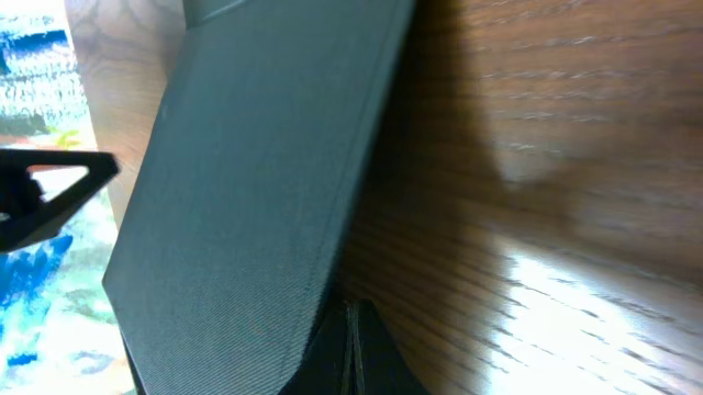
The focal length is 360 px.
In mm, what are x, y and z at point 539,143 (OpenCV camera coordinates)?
(47, -13, 87)

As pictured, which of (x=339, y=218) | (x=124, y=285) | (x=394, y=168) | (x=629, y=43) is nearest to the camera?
(x=629, y=43)

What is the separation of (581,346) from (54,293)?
1338 mm

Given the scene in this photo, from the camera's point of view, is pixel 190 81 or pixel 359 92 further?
pixel 190 81

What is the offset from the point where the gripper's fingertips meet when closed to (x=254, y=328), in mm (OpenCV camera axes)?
(-28, 5, 11)

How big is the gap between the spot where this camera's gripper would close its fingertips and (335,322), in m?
0.019

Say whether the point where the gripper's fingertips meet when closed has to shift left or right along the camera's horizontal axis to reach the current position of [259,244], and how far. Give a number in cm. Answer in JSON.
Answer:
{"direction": "left", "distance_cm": 2.9}

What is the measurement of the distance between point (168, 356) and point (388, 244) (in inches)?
3.93

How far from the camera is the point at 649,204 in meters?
0.073

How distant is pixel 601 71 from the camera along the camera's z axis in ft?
0.245

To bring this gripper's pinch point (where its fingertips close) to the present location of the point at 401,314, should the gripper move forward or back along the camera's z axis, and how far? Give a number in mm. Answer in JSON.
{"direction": "forward", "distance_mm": 45}

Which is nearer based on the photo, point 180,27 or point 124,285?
point 124,285

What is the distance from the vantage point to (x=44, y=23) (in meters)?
0.835

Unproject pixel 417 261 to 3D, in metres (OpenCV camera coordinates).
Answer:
(0.025, 0.023, 0.127)

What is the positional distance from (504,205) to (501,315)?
3.4 cm

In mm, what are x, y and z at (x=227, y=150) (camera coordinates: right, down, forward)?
(-51, -19, 151)

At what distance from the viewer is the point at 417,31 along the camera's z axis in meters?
0.106

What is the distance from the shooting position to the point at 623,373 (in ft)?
0.276

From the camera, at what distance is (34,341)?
1025 millimetres

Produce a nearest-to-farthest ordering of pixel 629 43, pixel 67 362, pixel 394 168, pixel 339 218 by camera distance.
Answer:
pixel 629 43 → pixel 339 218 → pixel 394 168 → pixel 67 362

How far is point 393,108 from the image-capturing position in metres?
0.120

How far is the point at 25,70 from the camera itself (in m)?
0.853

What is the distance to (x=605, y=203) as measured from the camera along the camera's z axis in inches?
3.12

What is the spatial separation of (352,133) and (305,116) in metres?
0.024

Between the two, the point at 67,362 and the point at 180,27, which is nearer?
the point at 180,27

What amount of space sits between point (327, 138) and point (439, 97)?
3.5 cm

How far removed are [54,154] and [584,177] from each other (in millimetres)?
283
